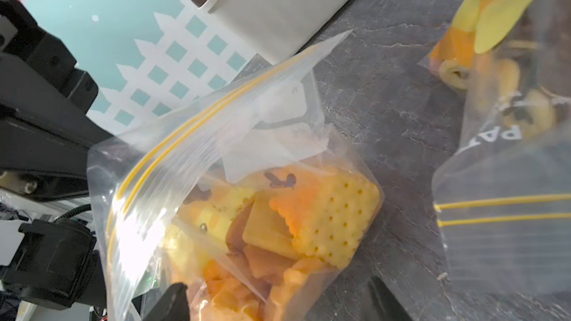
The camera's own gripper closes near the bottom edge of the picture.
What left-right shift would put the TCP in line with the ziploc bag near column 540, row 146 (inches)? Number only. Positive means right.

+3.9

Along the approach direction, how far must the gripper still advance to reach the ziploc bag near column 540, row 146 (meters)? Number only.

0.035

